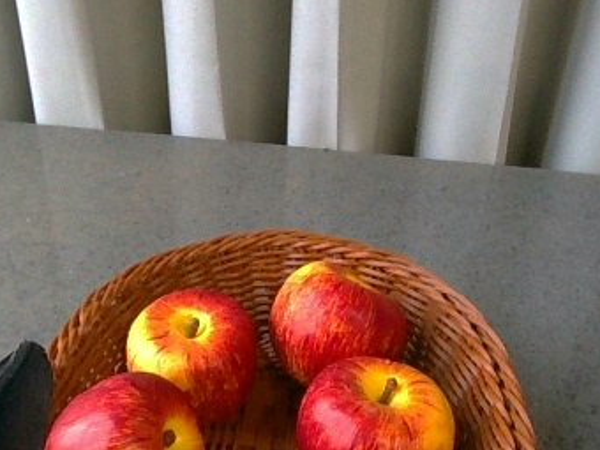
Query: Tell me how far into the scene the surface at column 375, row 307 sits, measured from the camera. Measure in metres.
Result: roughly 0.372 m
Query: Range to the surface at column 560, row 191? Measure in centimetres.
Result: roughly 66.1 cm
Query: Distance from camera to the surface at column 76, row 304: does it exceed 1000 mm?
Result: no
